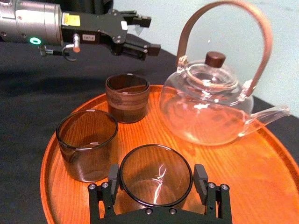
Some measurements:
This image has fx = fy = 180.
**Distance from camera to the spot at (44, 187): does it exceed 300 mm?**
nope

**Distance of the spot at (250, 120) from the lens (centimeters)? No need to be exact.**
About 25 cm from the camera.

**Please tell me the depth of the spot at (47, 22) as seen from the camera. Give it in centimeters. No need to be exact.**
Somewhere near 25 cm.

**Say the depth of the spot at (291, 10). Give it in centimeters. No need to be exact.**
Estimated at 34 cm.

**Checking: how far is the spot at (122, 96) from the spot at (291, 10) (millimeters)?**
I get 350 mm.

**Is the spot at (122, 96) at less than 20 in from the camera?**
yep

